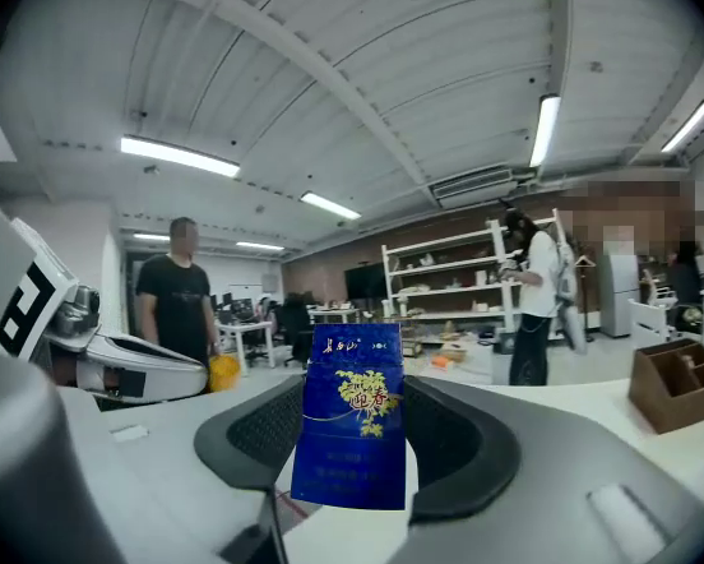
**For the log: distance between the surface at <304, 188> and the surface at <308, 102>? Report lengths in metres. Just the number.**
1.54

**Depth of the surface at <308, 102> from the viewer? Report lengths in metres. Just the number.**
1.39

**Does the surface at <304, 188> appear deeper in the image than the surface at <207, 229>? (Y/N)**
N

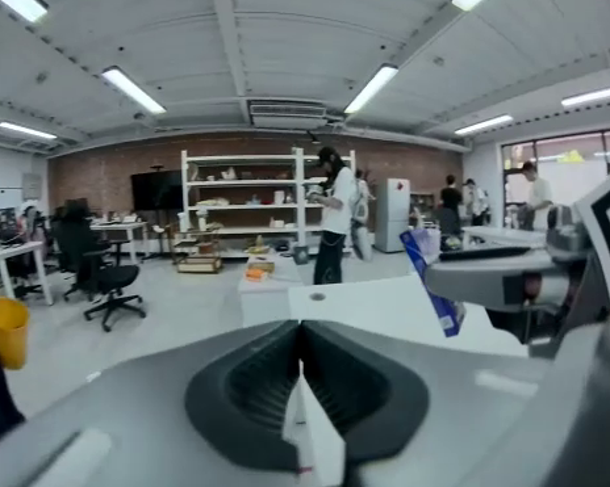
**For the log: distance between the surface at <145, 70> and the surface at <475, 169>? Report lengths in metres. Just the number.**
6.85

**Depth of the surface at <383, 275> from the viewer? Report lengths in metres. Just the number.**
2.84

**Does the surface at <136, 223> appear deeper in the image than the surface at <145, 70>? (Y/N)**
Y

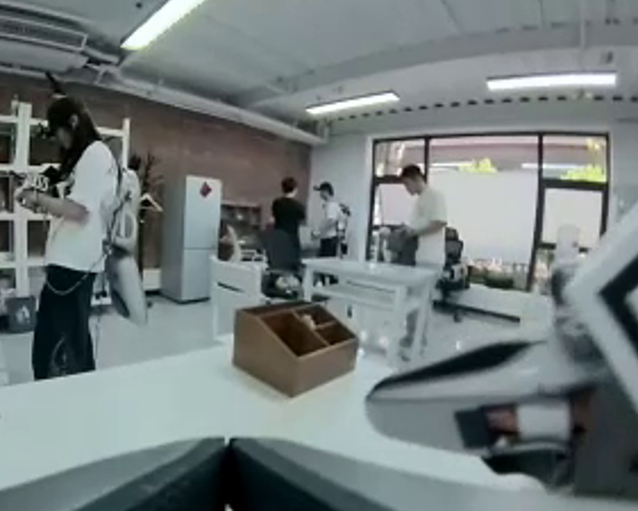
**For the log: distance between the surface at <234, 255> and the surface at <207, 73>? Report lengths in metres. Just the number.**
2.23

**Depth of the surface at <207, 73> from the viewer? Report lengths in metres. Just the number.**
3.69

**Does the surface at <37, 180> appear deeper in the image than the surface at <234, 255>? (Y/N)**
N

